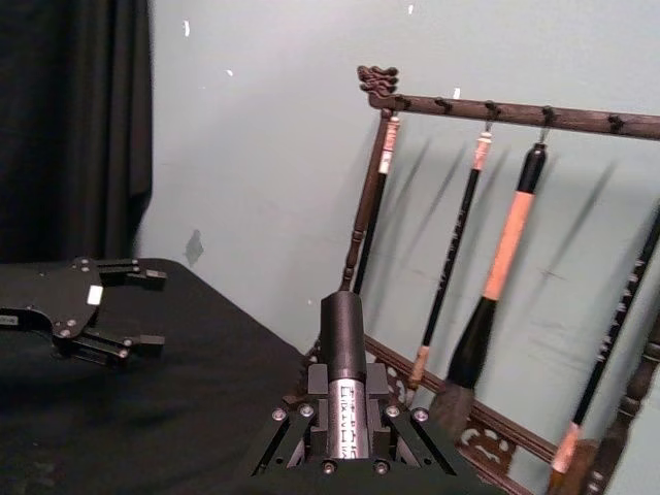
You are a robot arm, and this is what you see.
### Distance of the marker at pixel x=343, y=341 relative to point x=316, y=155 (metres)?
0.416 metres

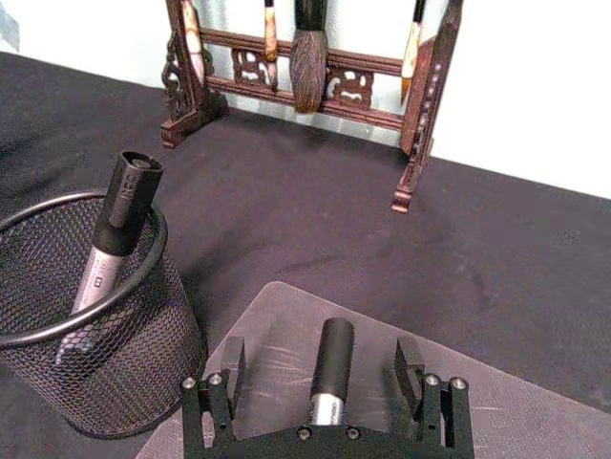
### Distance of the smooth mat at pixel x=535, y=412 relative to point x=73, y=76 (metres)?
0.672 metres

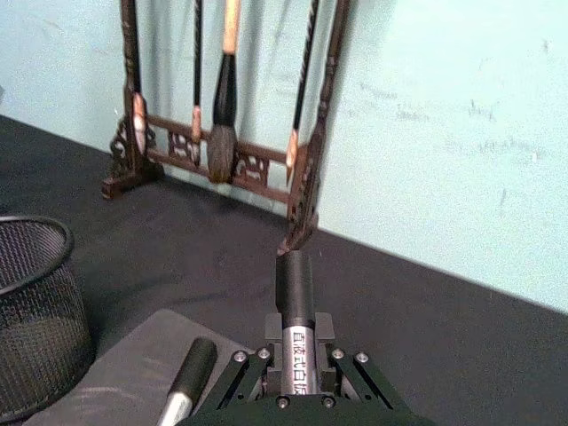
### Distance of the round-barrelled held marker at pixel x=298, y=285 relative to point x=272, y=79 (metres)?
0.311 metres

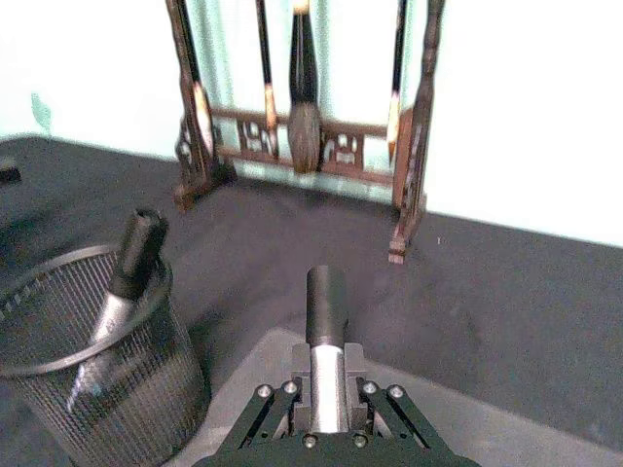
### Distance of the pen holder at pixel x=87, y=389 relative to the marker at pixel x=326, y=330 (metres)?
0.106 metres

